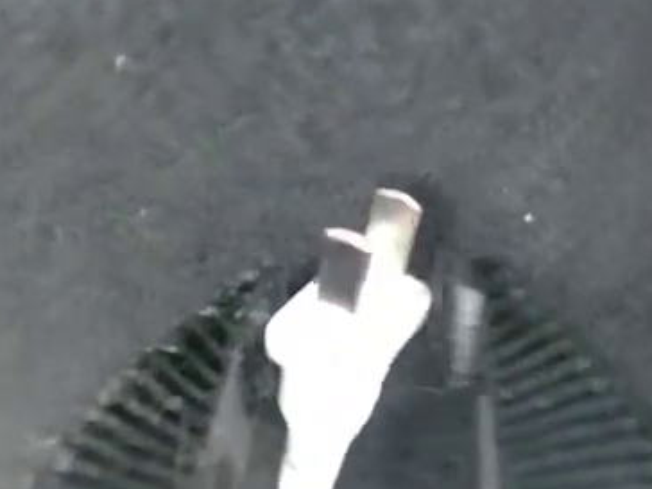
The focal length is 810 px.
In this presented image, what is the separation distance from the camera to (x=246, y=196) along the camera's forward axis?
117 mm

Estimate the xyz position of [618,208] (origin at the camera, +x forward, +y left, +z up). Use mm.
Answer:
(120, -43, 5)

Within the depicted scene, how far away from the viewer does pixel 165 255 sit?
0.396ft

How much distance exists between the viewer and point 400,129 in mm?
113

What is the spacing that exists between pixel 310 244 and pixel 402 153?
19mm

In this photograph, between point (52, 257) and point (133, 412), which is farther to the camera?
point (52, 257)

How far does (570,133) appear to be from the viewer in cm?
11.4

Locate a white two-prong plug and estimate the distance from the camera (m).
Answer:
[341,346], 0.114 m

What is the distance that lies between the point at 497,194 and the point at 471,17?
0.087 feet

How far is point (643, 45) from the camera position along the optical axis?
108 millimetres

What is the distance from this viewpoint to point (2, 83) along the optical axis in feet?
0.354

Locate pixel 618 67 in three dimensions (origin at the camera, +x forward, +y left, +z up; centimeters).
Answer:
(11.0, -4.0, 2.4)

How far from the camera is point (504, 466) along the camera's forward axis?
8.9cm

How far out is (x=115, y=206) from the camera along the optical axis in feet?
0.384

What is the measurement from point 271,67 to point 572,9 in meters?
0.041

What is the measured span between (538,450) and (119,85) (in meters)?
0.069

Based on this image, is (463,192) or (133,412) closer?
(133,412)
